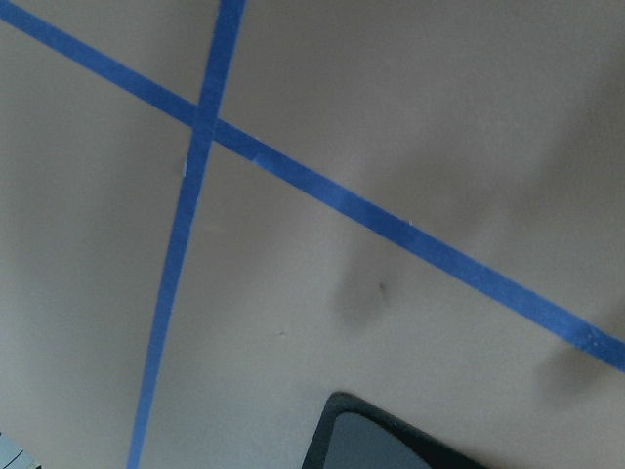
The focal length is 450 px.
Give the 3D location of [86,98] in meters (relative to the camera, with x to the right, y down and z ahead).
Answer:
(-0.105, -0.063, 0.209)

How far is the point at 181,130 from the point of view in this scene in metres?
0.19

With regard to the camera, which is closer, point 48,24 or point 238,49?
point 238,49

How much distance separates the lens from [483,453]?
0.19 metres

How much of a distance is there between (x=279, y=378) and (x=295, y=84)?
0.482 ft

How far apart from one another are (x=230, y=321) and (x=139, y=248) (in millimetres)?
63

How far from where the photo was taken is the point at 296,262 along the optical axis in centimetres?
19.6

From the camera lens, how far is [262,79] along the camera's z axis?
0.17m

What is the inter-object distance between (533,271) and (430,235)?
0.119 feet

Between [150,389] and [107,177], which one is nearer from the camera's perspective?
[107,177]

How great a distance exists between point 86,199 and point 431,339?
0.617 ft

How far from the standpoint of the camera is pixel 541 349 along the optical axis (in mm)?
163

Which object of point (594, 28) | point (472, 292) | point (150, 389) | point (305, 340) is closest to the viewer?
point (594, 28)

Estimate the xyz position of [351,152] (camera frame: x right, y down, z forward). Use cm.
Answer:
(1.4, -2.9, 16.4)

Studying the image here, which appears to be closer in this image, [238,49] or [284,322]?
[238,49]

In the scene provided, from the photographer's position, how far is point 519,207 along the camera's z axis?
14.7 centimetres

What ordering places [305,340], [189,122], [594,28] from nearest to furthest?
[594,28]
[189,122]
[305,340]

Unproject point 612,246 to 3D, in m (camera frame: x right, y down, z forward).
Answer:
(0.093, 0.004, 0.139)

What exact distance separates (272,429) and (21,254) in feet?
0.64

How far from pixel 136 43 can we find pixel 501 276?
16.9cm

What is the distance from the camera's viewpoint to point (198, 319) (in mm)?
240

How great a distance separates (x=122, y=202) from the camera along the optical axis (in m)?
0.23

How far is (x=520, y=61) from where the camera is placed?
0.13m
